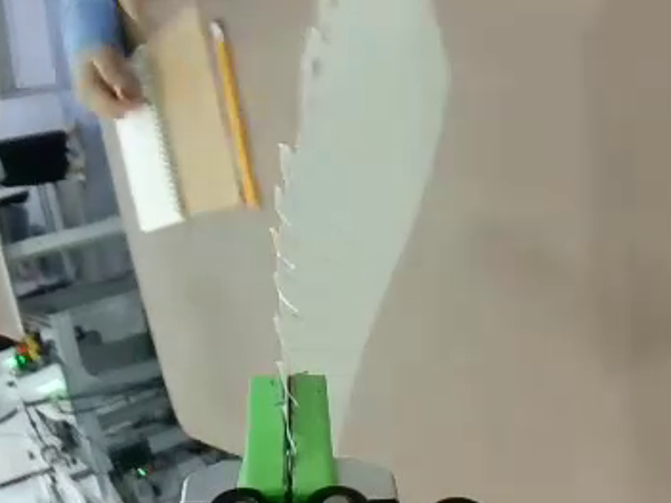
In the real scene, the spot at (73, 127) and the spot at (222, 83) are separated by 3.693 m, point to point.
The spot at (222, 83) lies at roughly 0.630 m from the camera.
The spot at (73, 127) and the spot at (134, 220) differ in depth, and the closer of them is the spot at (134, 220).
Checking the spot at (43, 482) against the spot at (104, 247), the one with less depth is the spot at (43, 482).
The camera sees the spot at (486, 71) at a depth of 0.390 m.
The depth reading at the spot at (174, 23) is 0.683 m.
